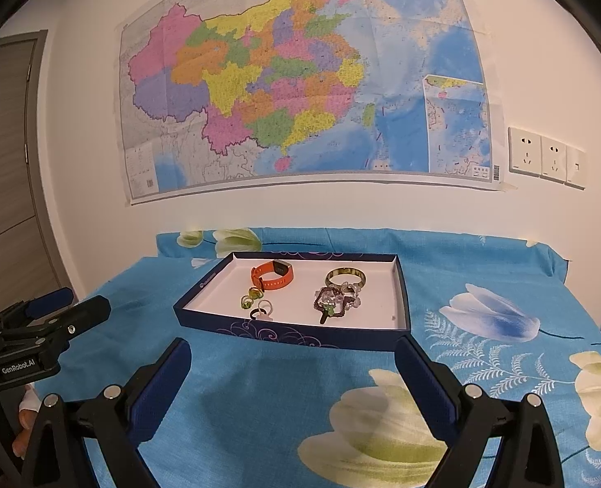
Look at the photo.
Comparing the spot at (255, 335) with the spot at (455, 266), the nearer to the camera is the spot at (255, 335).
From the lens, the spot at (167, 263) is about 51.9 cm away.
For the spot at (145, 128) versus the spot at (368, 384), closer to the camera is the spot at (368, 384).
